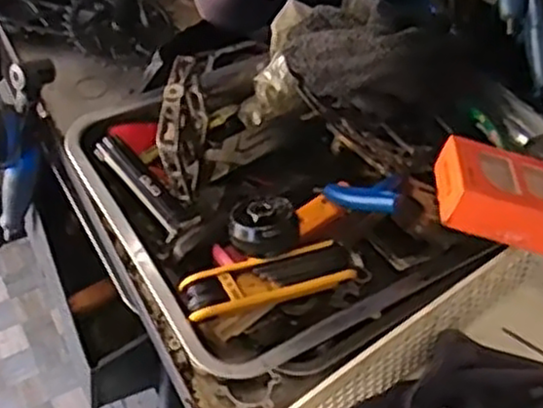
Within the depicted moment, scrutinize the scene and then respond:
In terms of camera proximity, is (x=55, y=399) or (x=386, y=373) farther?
(x=55, y=399)

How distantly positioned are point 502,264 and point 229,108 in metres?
0.29

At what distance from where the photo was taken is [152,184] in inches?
23.76

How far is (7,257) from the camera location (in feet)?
5.28

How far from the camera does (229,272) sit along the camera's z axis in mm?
547

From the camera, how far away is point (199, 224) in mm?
583

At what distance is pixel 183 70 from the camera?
0.59m

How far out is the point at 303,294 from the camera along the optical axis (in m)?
0.56

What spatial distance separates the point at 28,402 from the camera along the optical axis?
143.2 cm

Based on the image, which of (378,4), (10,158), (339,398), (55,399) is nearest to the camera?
(339,398)

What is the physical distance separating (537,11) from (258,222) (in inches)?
11.25

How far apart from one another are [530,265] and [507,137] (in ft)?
0.37

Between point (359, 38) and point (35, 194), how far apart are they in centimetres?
43.6

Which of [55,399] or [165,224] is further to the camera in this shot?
[55,399]

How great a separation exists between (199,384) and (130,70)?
377 millimetres

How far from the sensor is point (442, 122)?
669 millimetres

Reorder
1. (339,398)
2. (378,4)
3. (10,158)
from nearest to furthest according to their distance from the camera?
(339,398)
(378,4)
(10,158)

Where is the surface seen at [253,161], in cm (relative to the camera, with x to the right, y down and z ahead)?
(-1.6, -3.8, 66.0)

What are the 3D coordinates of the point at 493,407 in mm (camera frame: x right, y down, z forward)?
(173, 158, 576)

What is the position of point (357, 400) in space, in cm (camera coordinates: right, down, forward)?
(6.6, 15.2, 56.8)

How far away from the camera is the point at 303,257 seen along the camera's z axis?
1.848 ft

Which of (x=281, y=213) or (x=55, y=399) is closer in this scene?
(x=281, y=213)

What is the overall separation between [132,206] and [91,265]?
0.32 meters
